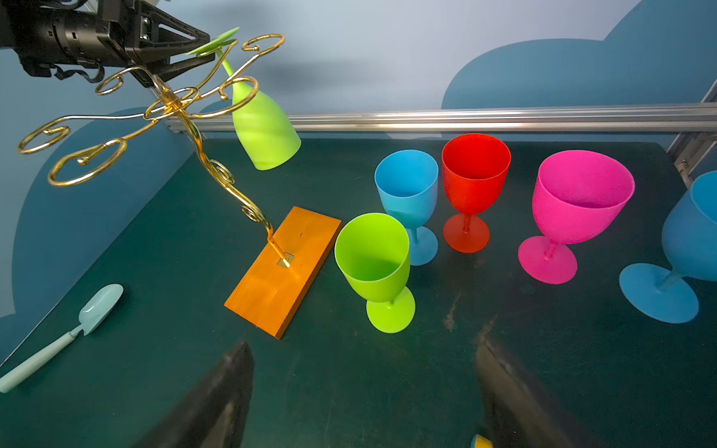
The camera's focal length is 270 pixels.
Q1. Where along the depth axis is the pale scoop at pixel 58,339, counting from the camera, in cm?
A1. The pale scoop at pixel 58,339 is at a depth of 53 cm.

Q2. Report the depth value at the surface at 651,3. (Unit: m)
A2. The surface at 651,3 lies at roughly 0.36 m from the camera.

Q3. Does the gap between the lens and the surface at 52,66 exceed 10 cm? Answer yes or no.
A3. yes

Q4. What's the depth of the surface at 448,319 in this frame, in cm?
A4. The estimated depth of the surface at 448,319 from the camera is 40 cm.

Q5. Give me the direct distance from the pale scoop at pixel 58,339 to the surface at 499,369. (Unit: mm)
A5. As the crow flies, the pale scoop at pixel 58,339 to the surface at 499,369 is 756 mm.

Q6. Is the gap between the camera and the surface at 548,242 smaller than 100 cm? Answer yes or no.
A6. yes

